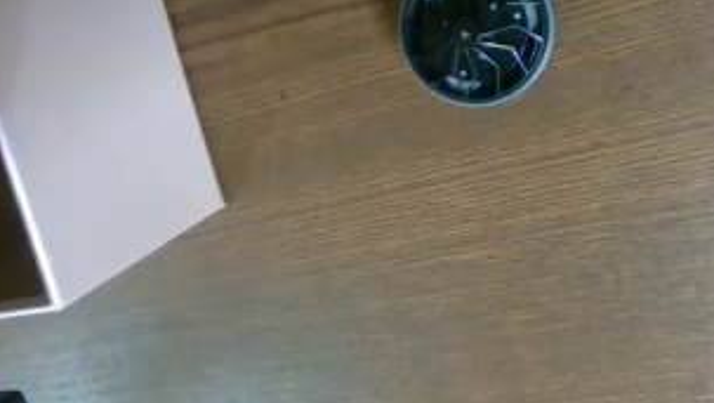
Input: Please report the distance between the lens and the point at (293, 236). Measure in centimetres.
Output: 32.8 cm.
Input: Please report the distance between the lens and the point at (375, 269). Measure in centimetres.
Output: 32.0 cm.
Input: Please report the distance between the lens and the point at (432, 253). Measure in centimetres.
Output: 31.0 cm.
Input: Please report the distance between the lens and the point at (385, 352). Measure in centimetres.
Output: 33.1 cm.
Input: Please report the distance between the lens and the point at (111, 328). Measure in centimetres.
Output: 37.7 cm.
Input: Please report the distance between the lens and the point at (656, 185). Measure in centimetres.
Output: 27.2 cm.
